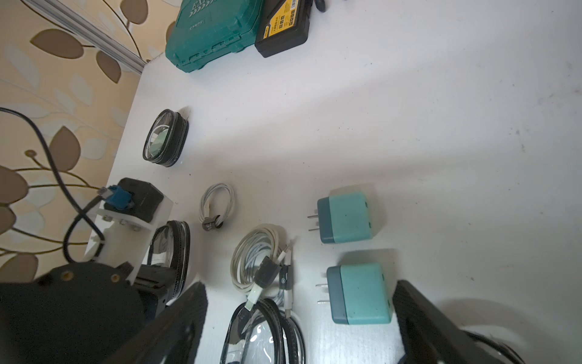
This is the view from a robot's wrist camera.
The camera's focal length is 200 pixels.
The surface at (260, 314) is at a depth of 0.207 metres.
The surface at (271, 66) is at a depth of 0.346 metres.
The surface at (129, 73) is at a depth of 0.693 metres.
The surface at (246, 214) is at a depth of 0.282 metres.
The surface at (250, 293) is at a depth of 0.203 metres.
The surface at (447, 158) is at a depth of 0.184 metres.
